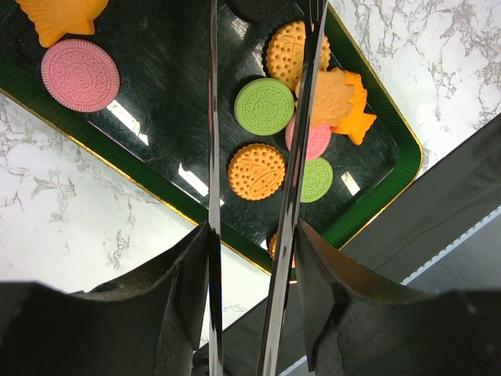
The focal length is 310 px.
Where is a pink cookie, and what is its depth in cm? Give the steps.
Pixel: (81, 77)
Edges: (56, 99), (104, 51)
Size in the image = sqrt((104 - 56)^2 + (99 - 51)^2) = 68 px
Actual size: about 4.4 cm
Distance from the camera = focal length * actual size / size in the image = 310 * 4.4 / 68 = 20.1 cm
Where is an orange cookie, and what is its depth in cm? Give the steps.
Pixel: (256, 171)
Edges: (256, 144), (256, 200)
Size in the image = 200 - 144 = 56 px
Actual size: about 4.8 cm
Distance from the camera = focal length * actual size / size in the image = 310 * 4.8 / 56 = 26.6 cm
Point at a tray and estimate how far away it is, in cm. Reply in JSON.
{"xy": [152, 135], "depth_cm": 22.9}
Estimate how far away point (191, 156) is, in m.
0.244
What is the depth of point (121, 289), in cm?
6.9
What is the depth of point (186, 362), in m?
0.093
